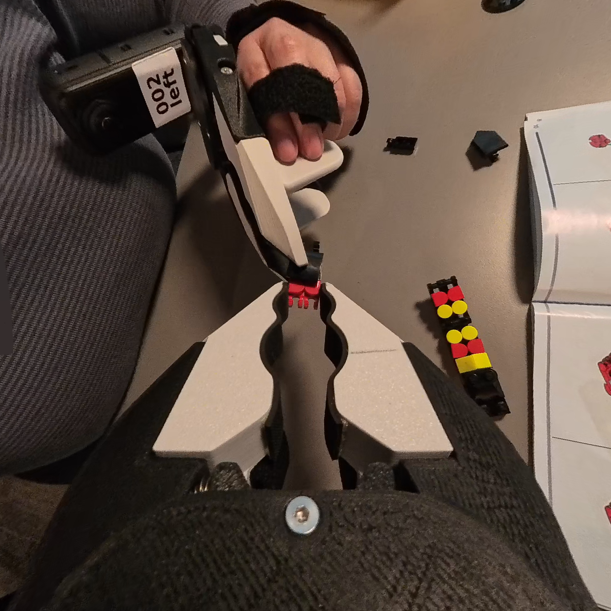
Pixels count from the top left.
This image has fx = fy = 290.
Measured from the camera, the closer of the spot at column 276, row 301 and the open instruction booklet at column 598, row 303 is the spot at column 276, row 301.
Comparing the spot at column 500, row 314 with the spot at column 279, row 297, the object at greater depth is the spot at column 500, row 314.
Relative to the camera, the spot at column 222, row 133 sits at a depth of 6.4in.
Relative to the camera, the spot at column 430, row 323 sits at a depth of 7.1in.
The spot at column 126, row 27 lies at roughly 11.0in from the camera.
